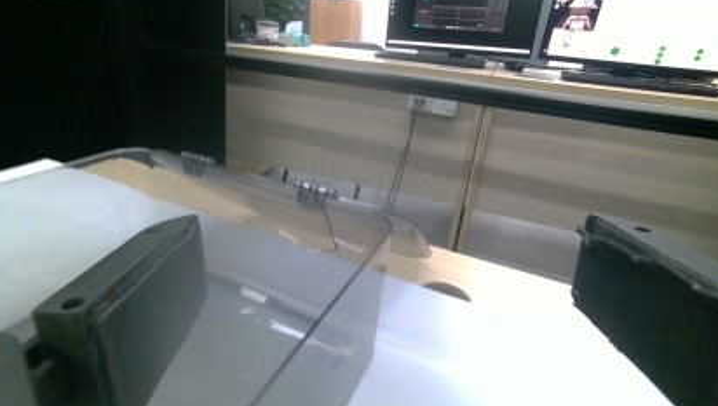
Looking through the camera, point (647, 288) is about 7.0 cm away.
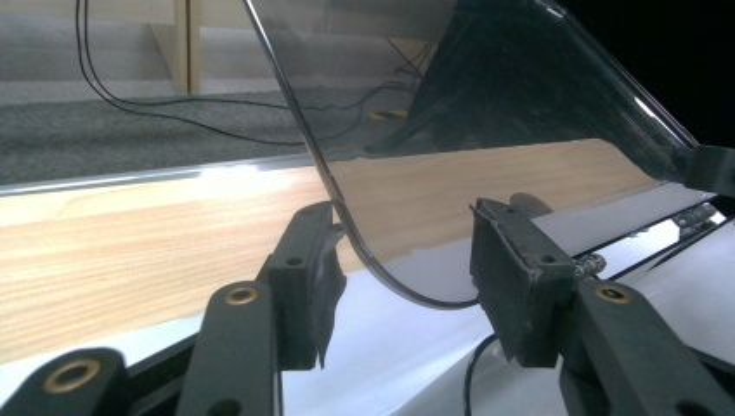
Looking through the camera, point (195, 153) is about 113.7 cm away.
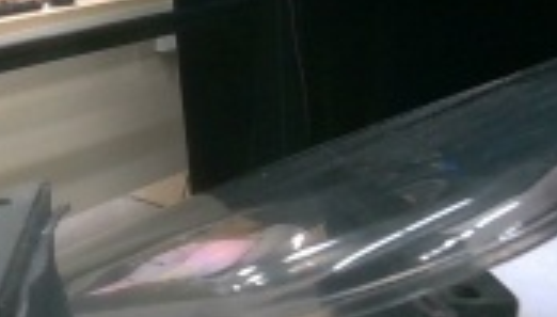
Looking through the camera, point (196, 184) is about 144.4 cm away.
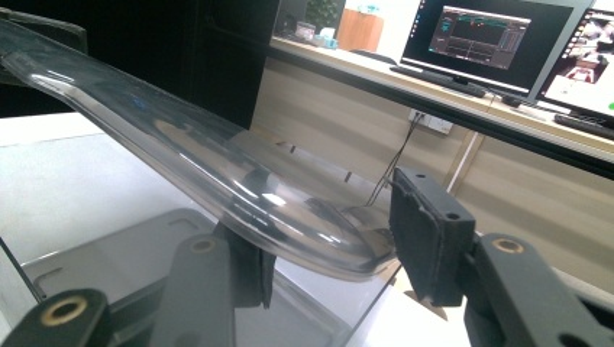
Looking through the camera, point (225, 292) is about 5.2 cm away.
